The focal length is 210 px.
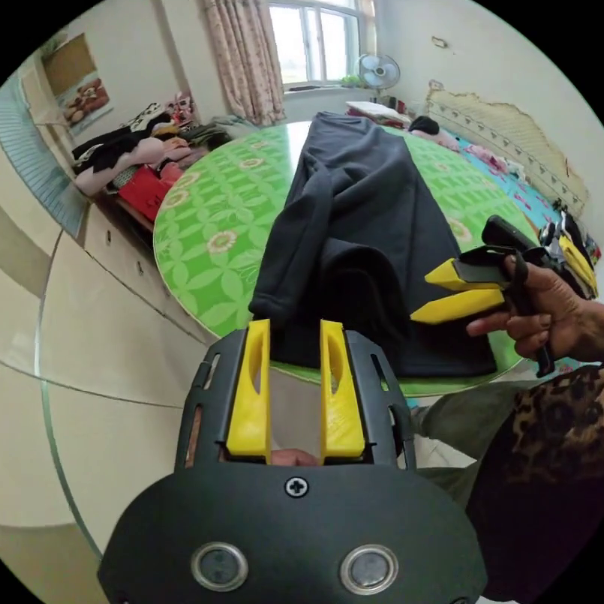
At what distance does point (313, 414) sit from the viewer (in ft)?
2.953

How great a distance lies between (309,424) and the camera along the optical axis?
0.873m

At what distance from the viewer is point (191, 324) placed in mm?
1216

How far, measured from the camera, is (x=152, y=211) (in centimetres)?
102.3

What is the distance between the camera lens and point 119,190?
0.768 m

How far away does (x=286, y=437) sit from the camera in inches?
32.80
